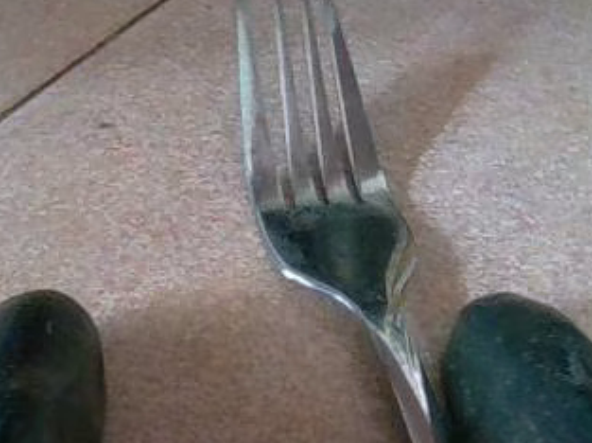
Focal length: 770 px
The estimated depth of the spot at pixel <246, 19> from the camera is 6.8 inches.
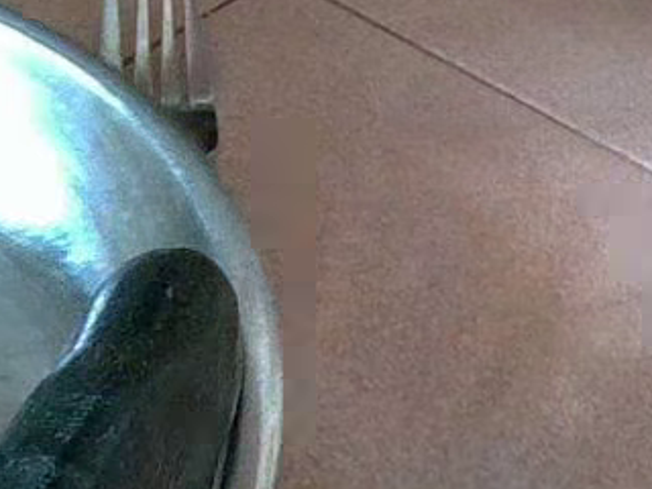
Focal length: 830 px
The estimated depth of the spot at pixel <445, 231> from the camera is 7.3 inches.
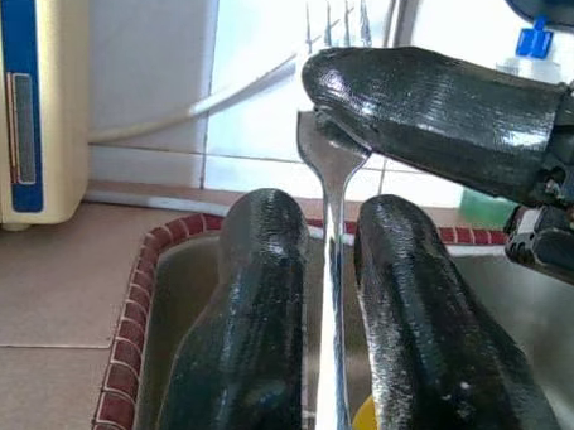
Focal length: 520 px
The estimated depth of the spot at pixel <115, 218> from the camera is 16.5 inches.
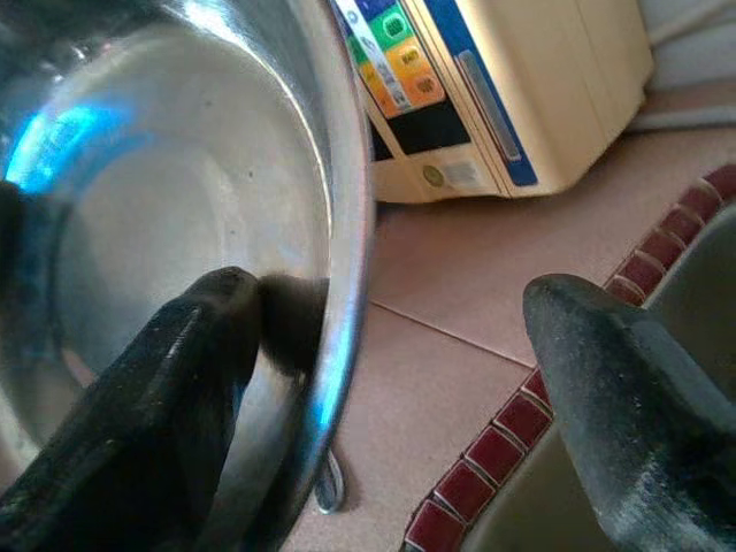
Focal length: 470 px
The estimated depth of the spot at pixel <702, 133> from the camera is 11.0 inches.
